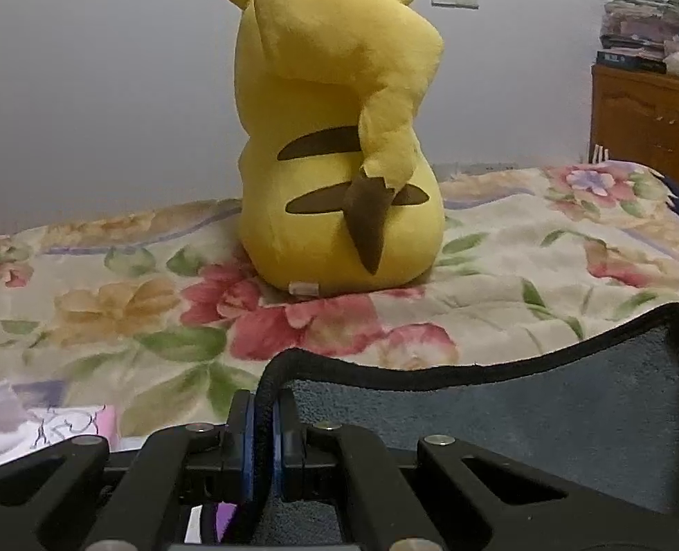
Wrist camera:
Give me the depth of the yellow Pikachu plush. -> Approximately 50.8 centimetres
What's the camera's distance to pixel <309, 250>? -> Approximately 51.4 centimetres
